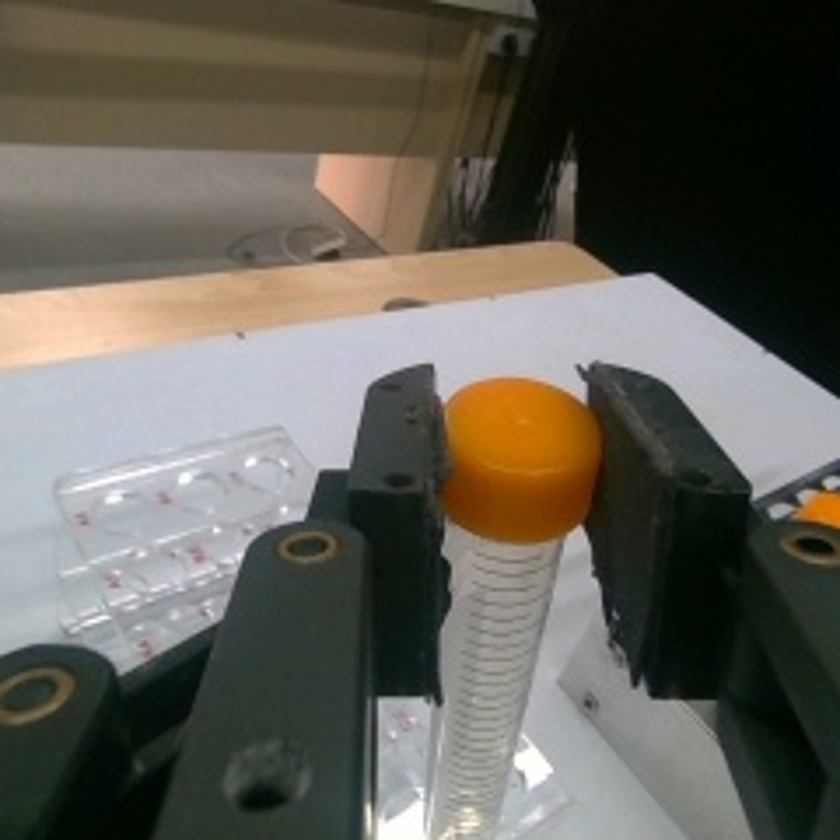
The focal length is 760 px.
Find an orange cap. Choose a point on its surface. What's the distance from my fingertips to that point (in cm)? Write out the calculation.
Where the fingertips would meet: pixel (501, 433), depth ≈ 11.2 cm
Orange cap: pixel (523, 428), depth ≈ 9.0 cm
Forward = object depth - fingertip depth = 9.0 - 11.2 = -2.2 cm
Right of the fingertips ≈ 0.1 cm
Down from the fingertips ≈ -0.1 cm
Total distance = √(forward² + right² + down²) = √((-2.2)² + 0.1² + (-0.1)²) = 2.2 cm
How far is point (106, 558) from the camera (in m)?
0.21
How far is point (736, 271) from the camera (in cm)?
127.5
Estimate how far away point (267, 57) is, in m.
1.52
